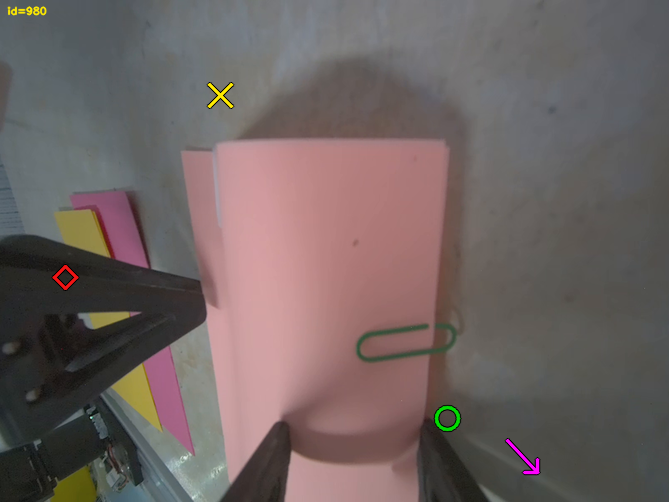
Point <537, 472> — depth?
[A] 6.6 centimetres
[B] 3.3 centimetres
[A] 6.6 centimetres
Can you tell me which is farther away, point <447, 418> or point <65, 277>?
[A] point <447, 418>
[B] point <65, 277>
[B] point <65, 277>
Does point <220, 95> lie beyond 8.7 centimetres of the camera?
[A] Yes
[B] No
[A] Yes
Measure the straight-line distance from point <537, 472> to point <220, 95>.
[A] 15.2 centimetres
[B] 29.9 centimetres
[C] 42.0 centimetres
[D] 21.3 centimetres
[A] 15.2 centimetres
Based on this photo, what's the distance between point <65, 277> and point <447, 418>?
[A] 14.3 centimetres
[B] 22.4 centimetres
[A] 14.3 centimetres
